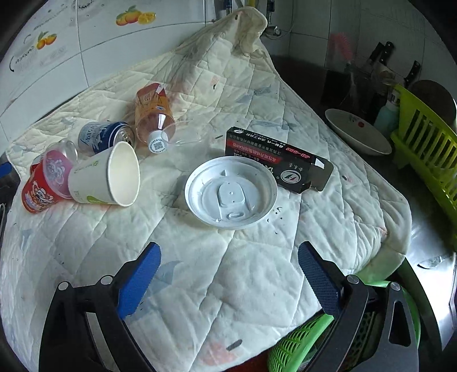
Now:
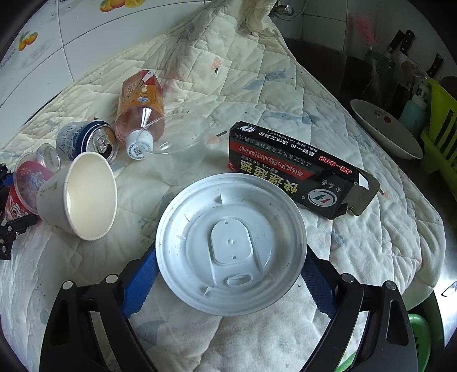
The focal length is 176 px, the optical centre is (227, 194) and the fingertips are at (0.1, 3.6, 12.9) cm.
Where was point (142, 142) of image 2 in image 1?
[161, 139]
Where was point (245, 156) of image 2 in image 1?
[237, 150]
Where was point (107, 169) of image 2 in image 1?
[134, 156]
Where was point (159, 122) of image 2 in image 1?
[172, 126]
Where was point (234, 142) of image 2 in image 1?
[229, 140]
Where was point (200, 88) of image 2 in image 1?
[200, 100]
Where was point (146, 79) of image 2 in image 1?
[159, 91]
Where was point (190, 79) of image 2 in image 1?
[193, 93]
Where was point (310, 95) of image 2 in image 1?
[289, 107]
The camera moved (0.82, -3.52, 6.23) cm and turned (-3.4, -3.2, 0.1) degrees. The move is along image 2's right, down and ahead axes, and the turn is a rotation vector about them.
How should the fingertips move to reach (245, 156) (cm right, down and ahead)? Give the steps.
Same point in image 1: (237, 150)
Lens distortion: small
Corrected for the turn = (237, 150) rotated by (3.4, 3.2, -0.1) degrees = (247, 138)
Shift in y = 138 - 156 = -18 px
Pixels from centre = 138 - 194 = -56 px
Depth = (focal length · move down - pixels from centre · move ahead) / shift = (176 · (-3.52) - (-56) · 6.23) / (-18) = (-619.52 - (-348.88)) / (-18) = -270.64 / (-18) = 15.0 cm
Right of the camera = (x - centre x) · depth / focal length = (245 - 227) · 15.0 / 176 = 1.5 cm
Down from the camera = (y - centre y) · depth / focal length = (156 - 194) · 15.0 / 176 = -3.2 cm
From the fingertips = (right, down, depth) - fingertips = (1.5, -3.2, 15.0) - (0.1, 3.6, 12.9) = (1.4, -6.8, 2.1) cm
Between the fingers? no
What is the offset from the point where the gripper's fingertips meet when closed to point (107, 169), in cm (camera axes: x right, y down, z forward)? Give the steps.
Same point in image 1: (134, 156)
Lens distortion: too large to triangulate
Depth ≈ 13.9 cm
Right of the camera ≈ -11.6 cm
Down from the camera ≈ -2.4 cm
From the fingertips = (right, down, depth) - fingertips = (-11.6, -2.4, 13.9) - (0.1, 3.6, 12.9) = (-11.7, -6.0, 1.0) cm
Between the fingers? no
